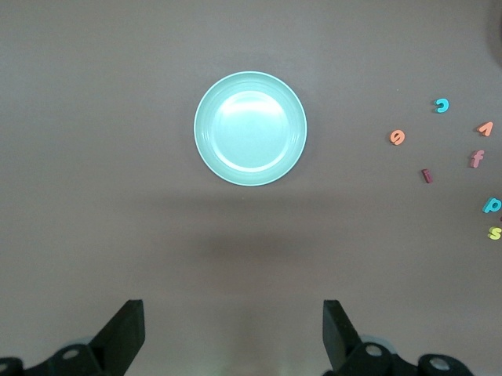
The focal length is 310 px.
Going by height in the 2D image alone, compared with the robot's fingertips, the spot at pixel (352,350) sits lower.
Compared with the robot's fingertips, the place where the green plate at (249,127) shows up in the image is higher.
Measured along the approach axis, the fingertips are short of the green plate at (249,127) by 396 mm.
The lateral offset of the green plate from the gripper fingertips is 3 mm to the right.
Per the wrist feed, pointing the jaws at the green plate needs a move up.
